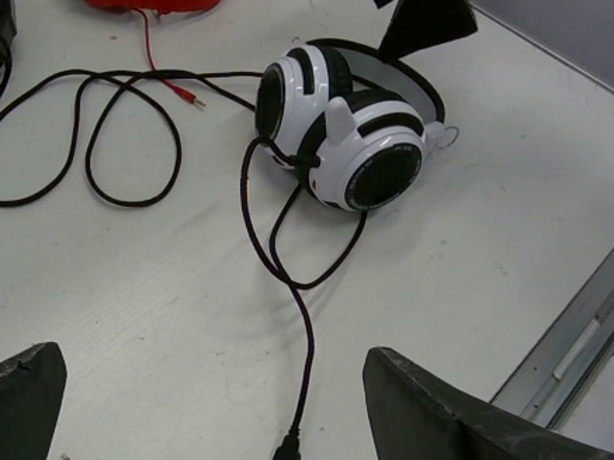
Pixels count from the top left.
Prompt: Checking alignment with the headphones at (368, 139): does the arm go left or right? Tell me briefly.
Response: Looks like right.

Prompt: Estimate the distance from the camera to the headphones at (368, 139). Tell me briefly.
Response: The headphones at (368, 139) sit about 39.8 cm away.

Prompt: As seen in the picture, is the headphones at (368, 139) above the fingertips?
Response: Yes.

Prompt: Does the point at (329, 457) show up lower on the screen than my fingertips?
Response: Yes.

